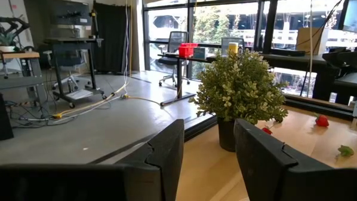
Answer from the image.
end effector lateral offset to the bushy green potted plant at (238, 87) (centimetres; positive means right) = 7
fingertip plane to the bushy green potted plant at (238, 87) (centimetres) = 24
